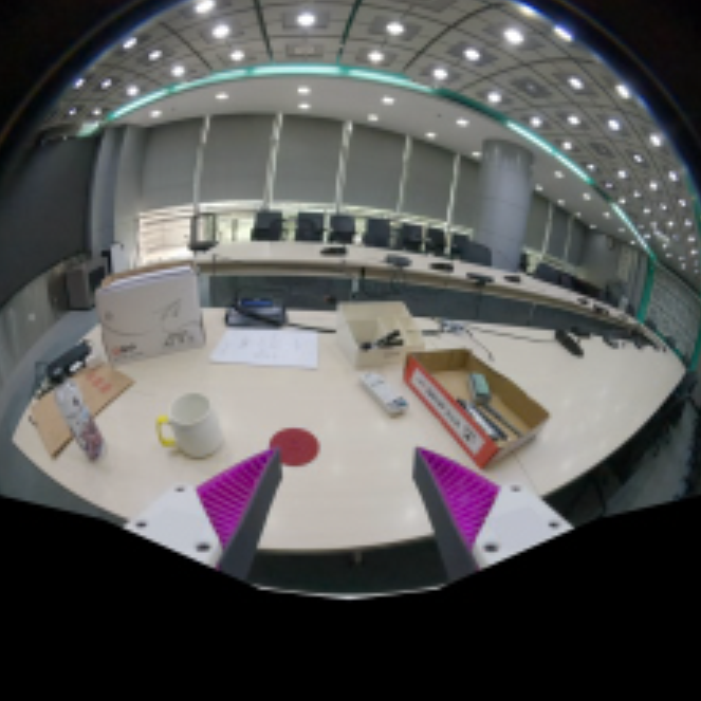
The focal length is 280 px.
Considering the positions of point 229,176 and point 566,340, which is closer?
point 566,340

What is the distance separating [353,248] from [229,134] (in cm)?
384.4

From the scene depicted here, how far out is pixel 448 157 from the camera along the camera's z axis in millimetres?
4939

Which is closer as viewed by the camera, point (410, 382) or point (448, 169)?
point (410, 382)

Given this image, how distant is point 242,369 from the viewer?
66.2 cm

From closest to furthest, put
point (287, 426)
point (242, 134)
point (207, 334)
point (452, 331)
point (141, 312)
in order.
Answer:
1. point (287, 426)
2. point (141, 312)
3. point (207, 334)
4. point (452, 331)
5. point (242, 134)

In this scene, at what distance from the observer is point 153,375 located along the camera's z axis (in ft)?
1.886

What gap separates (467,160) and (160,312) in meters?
7.180

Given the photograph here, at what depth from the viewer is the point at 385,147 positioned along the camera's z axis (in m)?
4.530

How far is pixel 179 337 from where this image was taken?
2.186ft

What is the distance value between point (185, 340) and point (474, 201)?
23.580 ft

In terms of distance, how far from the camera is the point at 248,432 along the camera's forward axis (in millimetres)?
487

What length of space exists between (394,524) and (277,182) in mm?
5442

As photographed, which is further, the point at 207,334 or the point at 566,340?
the point at 566,340

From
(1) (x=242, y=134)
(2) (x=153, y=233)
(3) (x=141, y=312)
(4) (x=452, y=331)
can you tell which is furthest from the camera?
(2) (x=153, y=233)

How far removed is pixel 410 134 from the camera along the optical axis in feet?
14.292

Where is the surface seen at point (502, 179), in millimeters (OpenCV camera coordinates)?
(2555, -2862, 3426)

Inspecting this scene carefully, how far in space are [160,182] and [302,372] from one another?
5457mm

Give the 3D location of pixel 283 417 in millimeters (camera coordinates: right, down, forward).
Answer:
(-135, 135, 540)

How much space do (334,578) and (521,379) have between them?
1126 mm

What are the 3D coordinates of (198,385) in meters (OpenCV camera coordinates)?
(-0.358, 0.083, 0.579)

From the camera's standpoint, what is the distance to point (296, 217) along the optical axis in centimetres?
450.3

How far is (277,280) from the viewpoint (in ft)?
9.460
